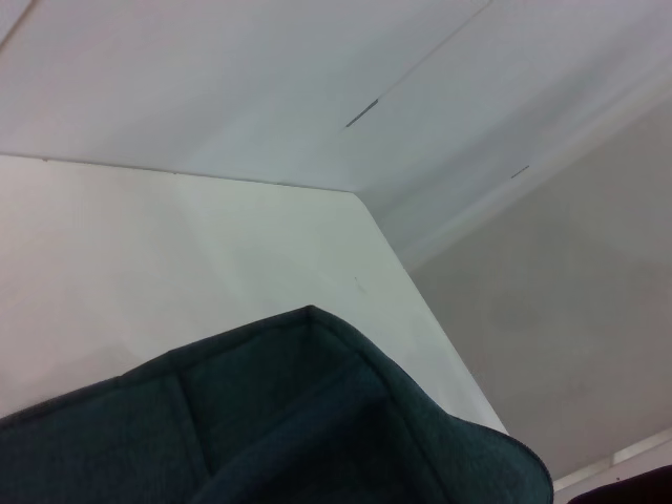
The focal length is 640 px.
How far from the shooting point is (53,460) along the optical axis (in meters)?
0.315

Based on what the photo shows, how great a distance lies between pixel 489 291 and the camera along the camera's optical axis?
1.600m

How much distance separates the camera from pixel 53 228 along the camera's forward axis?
0.432 meters

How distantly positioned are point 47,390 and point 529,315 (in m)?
1.375

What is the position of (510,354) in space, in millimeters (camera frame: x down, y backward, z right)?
(247, -1600, 451)

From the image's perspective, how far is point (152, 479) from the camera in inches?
13.11

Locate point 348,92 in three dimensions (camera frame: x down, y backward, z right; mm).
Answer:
(-152, -600, 17)

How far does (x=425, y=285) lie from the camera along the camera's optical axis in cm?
165.7

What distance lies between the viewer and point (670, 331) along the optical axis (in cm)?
147.4

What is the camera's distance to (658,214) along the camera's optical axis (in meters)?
1.445

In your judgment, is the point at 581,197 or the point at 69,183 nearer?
the point at 69,183

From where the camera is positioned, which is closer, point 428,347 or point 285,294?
point 285,294

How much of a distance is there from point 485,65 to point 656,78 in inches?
23.73

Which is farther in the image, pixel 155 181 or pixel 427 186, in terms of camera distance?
pixel 427 186

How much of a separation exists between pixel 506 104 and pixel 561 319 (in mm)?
835

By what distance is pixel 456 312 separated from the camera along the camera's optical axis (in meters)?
1.640

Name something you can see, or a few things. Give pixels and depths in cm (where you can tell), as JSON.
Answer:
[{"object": "white table", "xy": [159, 253], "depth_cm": 50.0}, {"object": "blue bag", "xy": [316, 431]}]

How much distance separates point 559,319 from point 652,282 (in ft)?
0.719
